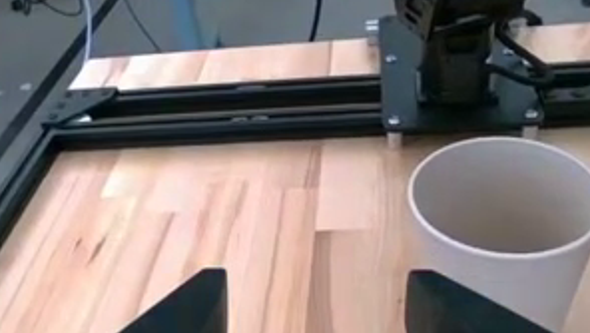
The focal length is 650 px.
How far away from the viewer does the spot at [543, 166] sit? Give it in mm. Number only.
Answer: 316
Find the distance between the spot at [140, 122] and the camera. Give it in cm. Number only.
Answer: 59.0
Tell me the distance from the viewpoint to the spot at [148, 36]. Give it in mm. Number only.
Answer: 2784
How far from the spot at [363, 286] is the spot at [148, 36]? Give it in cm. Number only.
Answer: 253.9
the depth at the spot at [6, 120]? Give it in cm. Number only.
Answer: 234.8
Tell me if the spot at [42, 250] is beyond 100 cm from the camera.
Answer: No
